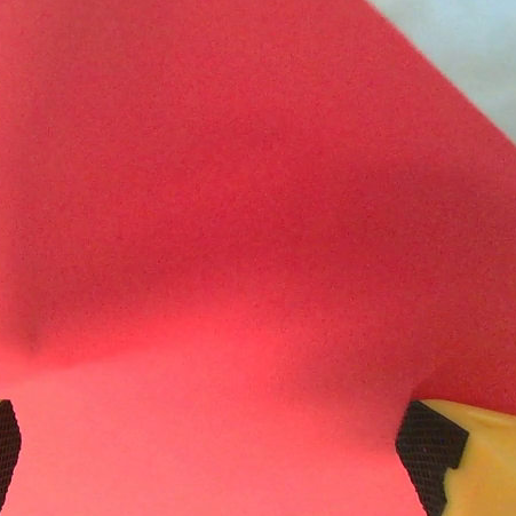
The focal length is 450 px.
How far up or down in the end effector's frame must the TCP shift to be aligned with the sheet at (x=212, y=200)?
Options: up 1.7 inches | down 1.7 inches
up 1.7 inches
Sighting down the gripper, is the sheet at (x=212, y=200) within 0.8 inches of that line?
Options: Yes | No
No
